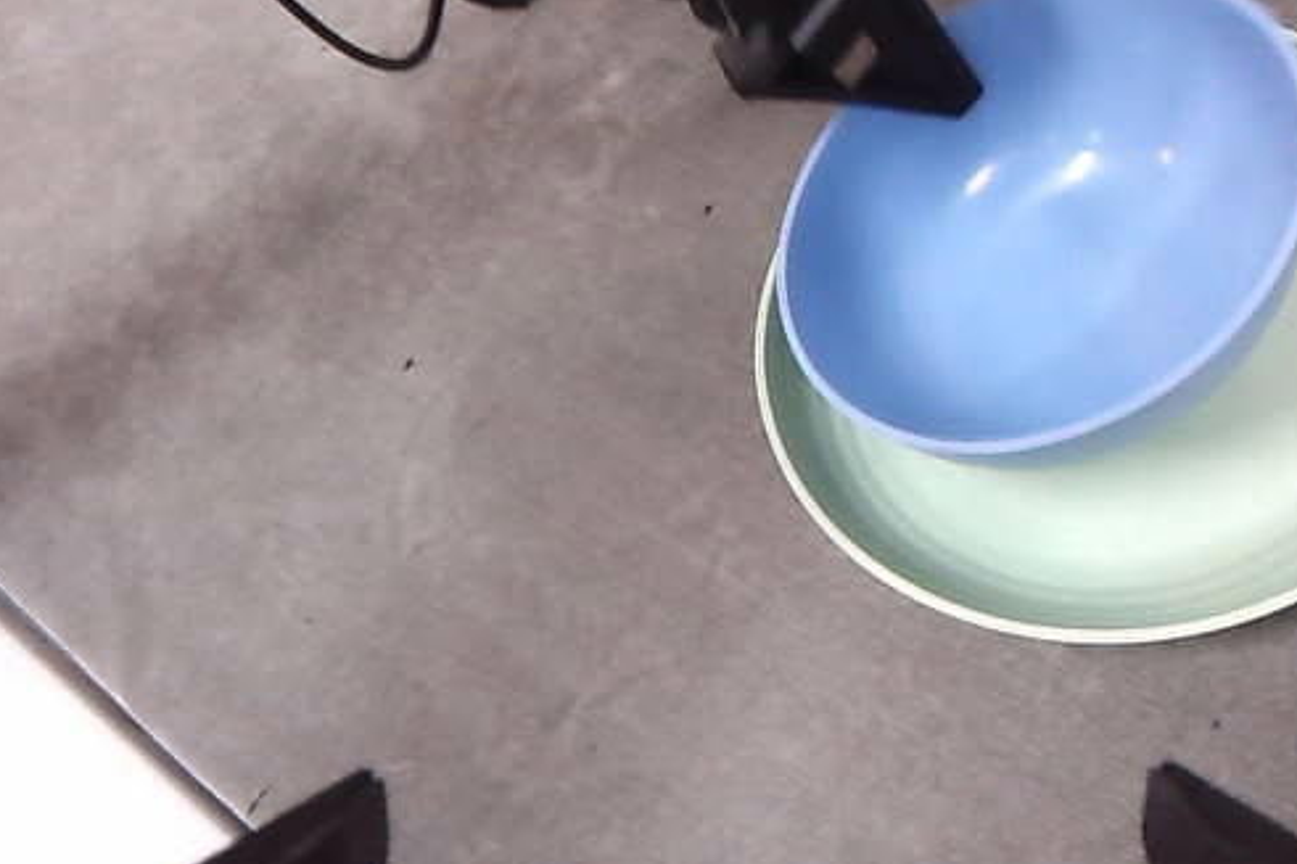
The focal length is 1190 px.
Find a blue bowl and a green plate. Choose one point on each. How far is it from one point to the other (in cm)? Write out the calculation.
Blue bowl: pixel (1018, 270), depth: about 35.1 cm
Green plate: pixel (1205, 524), depth: about 31.8 cm
Difference in the image plane: about 8.6 cm
Depth difference = 35.1 - 31.8 = 3.3 cm
Distance = sqrt(difference in the image plane^2 + depth difference^2) = sqrt(8.6^2 + 3.3^2) = 9.2 cm
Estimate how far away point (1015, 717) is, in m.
0.32
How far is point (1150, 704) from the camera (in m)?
0.31
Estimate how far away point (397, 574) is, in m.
0.40
